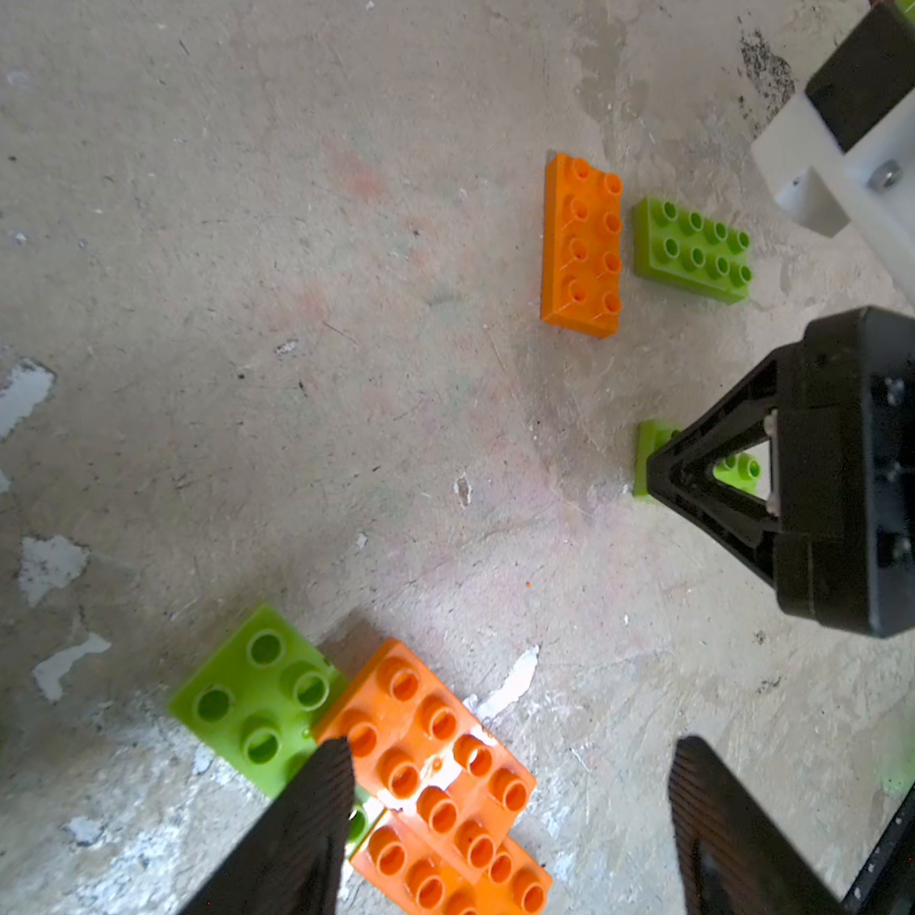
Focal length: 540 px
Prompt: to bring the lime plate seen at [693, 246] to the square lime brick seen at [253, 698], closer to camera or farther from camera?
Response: closer

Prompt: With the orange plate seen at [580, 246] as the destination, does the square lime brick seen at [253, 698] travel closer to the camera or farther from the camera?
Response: farther

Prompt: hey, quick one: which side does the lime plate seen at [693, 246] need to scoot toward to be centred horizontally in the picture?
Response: left

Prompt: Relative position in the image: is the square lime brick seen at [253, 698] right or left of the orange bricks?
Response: left

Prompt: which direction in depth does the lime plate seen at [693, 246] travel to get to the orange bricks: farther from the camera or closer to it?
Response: closer

